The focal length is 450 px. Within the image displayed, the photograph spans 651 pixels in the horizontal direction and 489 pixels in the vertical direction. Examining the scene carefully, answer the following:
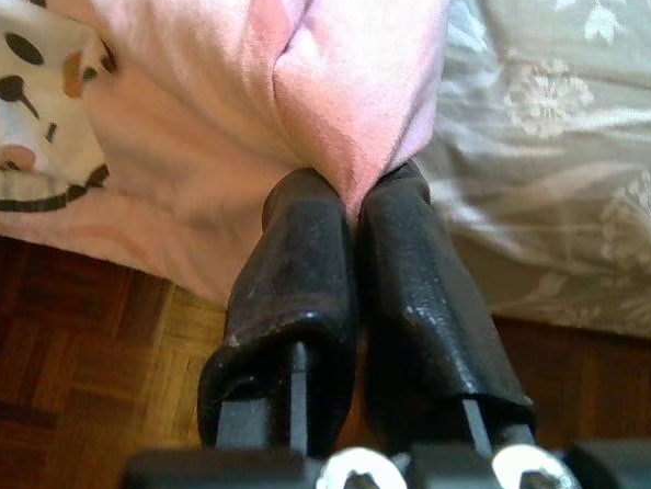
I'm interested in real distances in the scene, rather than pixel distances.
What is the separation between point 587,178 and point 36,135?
1.289ft

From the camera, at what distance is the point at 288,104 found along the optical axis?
0.253ft

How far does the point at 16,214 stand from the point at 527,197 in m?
0.372

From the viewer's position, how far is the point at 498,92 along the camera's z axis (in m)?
0.326

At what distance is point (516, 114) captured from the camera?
0.322m

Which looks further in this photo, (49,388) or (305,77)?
(49,388)

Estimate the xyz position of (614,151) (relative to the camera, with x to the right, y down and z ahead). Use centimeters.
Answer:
(21.4, -6.9, 31.9)

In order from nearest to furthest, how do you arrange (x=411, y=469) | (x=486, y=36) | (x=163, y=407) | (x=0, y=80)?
1. (x=411, y=469)
2. (x=0, y=80)
3. (x=486, y=36)
4. (x=163, y=407)

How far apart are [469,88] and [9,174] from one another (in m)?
0.338

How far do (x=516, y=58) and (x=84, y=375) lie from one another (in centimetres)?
73.1

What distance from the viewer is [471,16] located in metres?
0.338

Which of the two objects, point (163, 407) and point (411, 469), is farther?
point (163, 407)

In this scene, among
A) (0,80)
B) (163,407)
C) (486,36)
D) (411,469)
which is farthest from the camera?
(163,407)

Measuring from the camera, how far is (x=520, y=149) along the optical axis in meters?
0.317

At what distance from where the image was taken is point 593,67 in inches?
13.11

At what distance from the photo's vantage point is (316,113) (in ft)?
0.243

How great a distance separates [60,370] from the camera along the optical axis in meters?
0.698

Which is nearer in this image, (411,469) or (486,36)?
(411,469)

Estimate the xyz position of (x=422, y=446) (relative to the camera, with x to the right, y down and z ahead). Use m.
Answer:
(0.014, 0.028, 0.062)

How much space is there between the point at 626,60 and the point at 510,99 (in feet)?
0.339

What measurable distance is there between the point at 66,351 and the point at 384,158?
786 millimetres

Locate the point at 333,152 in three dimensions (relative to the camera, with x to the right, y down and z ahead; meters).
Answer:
(0.001, -0.015, 0.072)

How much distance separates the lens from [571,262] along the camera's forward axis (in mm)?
335
